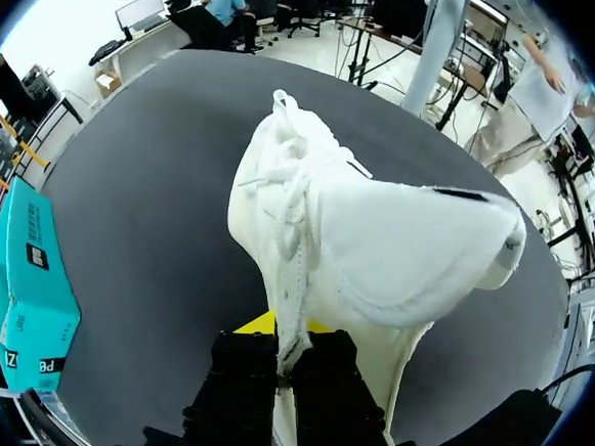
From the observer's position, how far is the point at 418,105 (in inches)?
26.31

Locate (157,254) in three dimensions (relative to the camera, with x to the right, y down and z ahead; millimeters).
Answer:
(-189, 42, 246)

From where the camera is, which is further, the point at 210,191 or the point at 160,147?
the point at 160,147

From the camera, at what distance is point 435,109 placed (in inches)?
57.07

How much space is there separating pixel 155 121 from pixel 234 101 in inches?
7.25

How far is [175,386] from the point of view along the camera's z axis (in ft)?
0.58

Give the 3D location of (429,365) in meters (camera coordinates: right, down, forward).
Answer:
(0.171, 0.178, 0.191)

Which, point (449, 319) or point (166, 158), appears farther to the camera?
point (166, 158)

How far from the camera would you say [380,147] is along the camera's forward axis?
1.041ft

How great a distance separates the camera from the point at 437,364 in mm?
190

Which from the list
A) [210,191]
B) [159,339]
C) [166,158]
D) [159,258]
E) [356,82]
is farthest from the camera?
[356,82]

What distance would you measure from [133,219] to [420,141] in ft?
1.65

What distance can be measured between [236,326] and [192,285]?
0.07m

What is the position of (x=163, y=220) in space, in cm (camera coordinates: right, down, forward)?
(-19.0, -0.5, 26.6)

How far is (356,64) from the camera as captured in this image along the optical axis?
3.341ft

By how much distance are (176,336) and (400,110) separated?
0.53 meters

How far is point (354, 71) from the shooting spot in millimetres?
1007

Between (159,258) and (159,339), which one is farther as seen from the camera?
(159,258)

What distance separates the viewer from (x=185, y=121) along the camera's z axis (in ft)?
1.14

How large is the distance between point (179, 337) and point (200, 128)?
338 millimetres

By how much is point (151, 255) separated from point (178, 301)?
7.9cm

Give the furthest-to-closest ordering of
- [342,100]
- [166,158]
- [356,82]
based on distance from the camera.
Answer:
[356,82] > [342,100] > [166,158]

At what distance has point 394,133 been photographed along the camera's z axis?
333 mm
